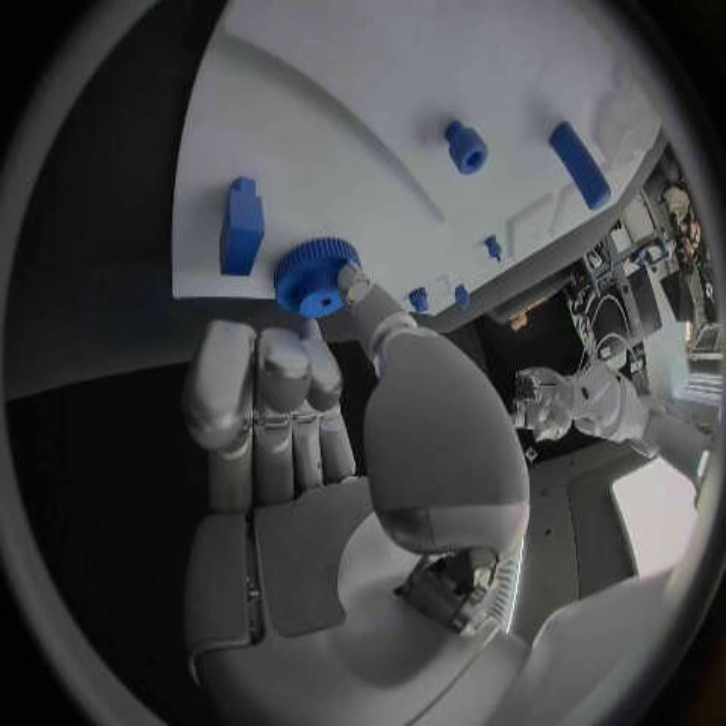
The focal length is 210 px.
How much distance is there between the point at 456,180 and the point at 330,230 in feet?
0.251

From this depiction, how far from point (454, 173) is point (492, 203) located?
58 millimetres

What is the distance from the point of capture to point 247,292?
12.6 cm

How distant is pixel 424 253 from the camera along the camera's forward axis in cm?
16.1

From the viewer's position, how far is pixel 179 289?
0.093 metres

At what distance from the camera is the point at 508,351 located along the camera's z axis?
225.3 cm

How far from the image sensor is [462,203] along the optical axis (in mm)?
112

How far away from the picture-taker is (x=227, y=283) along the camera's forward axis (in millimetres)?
111

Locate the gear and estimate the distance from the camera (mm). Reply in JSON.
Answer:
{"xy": [313, 276], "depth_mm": 115}

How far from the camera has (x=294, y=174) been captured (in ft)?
0.228

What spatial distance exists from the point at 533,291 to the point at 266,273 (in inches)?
59.75

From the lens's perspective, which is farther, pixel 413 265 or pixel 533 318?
pixel 533 318

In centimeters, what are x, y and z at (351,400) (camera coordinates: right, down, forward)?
(-1.8, 9.7, 67.5)

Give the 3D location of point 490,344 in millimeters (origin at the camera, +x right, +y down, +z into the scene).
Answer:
(1783, -207, 2399)

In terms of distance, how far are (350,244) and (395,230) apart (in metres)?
0.032

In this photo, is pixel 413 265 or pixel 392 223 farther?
pixel 413 265

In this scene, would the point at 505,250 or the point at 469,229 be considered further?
the point at 505,250

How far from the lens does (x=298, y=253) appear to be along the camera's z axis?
0.347 ft
